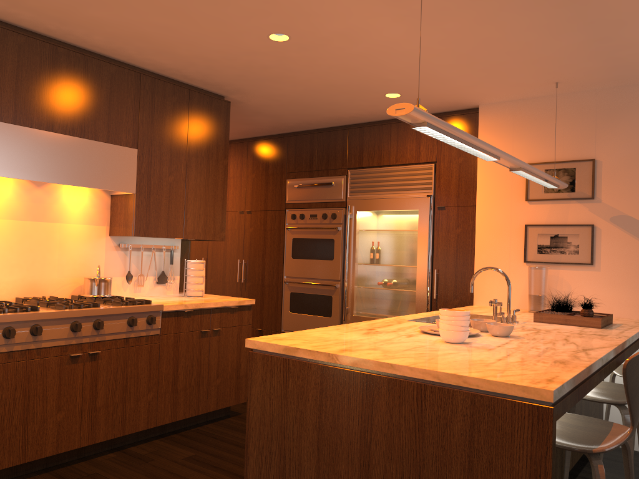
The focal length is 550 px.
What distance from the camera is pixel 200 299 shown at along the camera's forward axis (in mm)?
4208

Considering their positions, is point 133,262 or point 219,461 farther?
point 133,262

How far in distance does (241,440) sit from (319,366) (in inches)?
75.2

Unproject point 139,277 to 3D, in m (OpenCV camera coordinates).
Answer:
(-1.39, 0.30, 4.28)

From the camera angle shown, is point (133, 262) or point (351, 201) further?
point (351, 201)

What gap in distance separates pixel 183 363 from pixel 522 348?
2.38 metres

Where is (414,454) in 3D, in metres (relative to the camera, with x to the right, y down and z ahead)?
(0.33, 0.75, 1.92)

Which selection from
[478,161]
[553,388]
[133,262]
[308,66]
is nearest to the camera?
[553,388]

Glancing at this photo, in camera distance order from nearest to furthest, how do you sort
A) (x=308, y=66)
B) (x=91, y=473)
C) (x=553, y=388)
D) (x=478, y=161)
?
(x=553, y=388) < (x=91, y=473) < (x=308, y=66) < (x=478, y=161)

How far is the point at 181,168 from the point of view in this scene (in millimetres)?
4266

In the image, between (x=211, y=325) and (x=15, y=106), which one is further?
(x=211, y=325)

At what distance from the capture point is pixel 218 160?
4567 mm

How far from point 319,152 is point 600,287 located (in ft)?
9.55

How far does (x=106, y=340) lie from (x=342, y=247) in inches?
103

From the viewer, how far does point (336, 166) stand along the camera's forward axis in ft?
18.2

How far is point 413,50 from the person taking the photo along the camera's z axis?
347 cm

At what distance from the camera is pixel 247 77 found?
13.5 feet

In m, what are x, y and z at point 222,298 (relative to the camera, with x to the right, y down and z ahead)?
(-0.77, 0.47, 4.39)

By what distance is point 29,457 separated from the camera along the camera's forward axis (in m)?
3.03

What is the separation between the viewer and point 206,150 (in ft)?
14.6

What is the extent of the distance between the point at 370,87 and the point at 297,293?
237 cm

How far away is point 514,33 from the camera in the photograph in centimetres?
316

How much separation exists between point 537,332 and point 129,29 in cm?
292
